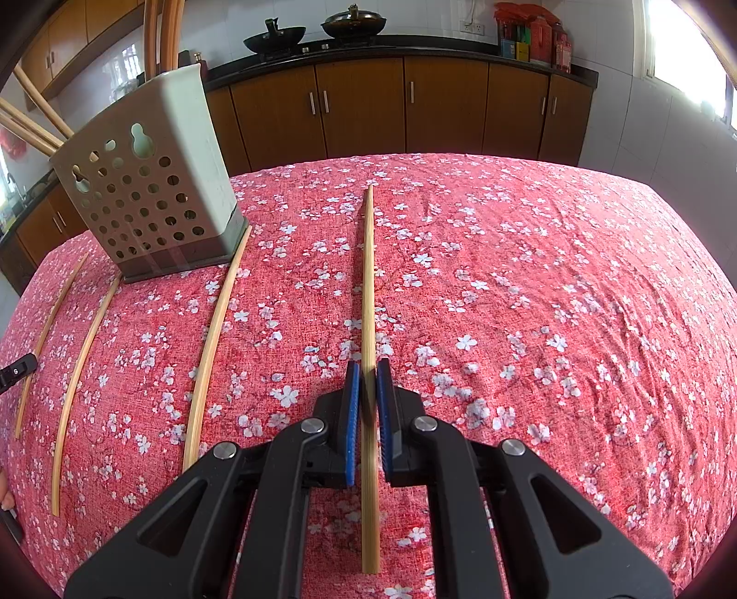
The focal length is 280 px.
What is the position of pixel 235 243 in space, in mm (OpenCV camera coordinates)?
(-98, -42, 193)

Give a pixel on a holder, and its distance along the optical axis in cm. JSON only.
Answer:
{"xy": [172, 219], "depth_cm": 15.7}

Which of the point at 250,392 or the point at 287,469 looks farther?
the point at 250,392

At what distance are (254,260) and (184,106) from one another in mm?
118

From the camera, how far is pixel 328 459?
0.224ft

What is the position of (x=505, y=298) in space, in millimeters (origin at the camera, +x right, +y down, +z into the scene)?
(81, -1, 153)

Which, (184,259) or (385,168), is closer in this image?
(184,259)

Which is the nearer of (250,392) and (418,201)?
(250,392)

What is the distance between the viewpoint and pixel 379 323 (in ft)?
0.482

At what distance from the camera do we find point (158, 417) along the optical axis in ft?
0.372

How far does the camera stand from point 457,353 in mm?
132

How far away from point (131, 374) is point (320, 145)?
126.1cm

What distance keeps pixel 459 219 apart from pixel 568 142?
5.578 ft

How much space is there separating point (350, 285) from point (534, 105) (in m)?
1.562

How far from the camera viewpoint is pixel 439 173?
10.16 inches

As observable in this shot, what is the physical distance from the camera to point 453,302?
0.504 feet

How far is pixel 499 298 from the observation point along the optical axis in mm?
153

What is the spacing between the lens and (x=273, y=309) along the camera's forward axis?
0.158 m
